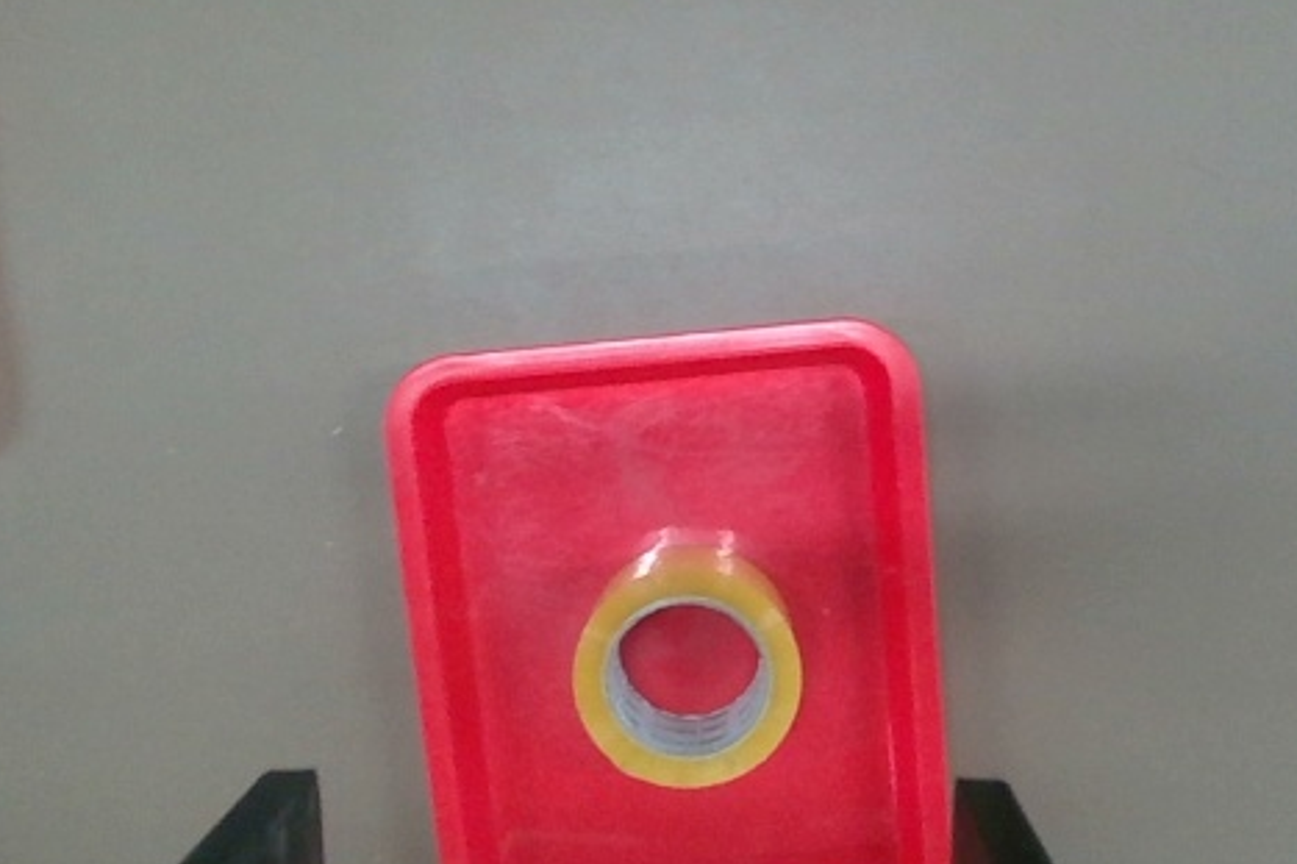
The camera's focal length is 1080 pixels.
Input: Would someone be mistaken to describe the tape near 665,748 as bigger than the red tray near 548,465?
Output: Yes.
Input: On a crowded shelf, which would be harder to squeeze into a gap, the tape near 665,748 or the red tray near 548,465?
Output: The red tray.
